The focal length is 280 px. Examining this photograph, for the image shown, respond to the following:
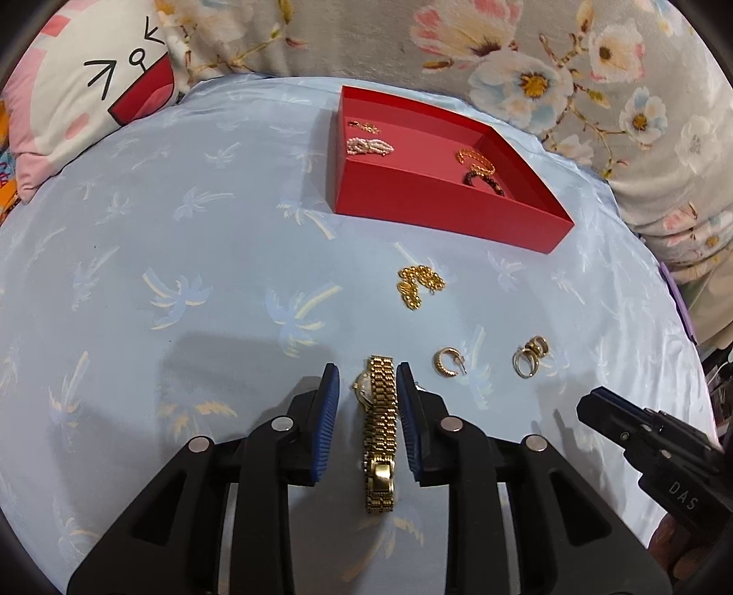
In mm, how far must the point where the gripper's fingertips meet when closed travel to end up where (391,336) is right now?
35

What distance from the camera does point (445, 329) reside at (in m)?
0.172

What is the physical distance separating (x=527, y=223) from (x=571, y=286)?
3.66 inches

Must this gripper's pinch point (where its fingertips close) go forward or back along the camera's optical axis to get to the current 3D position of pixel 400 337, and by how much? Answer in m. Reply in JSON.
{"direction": "forward", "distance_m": 0.030}

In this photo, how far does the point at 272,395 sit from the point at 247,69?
1.855ft

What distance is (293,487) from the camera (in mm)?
101

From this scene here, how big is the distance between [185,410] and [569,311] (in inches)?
12.04

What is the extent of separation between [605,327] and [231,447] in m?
0.338

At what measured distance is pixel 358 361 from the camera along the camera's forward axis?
14.6 centimetres

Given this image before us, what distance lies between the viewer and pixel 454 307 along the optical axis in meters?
0.185

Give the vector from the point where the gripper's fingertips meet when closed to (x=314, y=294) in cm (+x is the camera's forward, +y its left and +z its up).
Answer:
(3.3, 3.1, 3.7)

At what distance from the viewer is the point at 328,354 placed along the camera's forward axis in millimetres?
144

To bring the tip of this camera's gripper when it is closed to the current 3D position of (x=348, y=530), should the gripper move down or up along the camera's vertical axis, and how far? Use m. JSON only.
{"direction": "down", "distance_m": 0.069}

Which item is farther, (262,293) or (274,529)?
(262,293)

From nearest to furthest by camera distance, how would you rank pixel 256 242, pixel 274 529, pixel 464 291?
pixel 274 529 → pixel 256 242 → pixel 464 291

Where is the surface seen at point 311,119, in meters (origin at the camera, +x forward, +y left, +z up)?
(0.318, 0.074, 0.237)

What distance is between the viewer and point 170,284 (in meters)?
0.141

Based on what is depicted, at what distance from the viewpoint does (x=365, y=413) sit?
0.425 ft

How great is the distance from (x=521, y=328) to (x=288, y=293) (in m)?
0.167

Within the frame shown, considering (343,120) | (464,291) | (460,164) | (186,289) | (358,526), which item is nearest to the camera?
(358,526)

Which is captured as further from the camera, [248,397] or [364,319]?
[364,319]

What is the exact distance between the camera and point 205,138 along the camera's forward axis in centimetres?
24.7

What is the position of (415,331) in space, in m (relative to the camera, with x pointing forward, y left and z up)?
(0.165, -0.029, -0.021)

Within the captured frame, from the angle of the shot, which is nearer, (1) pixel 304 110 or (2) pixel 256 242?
(2) pixel 256 242

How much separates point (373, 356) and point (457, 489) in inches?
3.85

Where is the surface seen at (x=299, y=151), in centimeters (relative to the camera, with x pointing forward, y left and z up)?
(26.1, 7.0, 15.2)

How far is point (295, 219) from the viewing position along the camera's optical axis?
197 mm
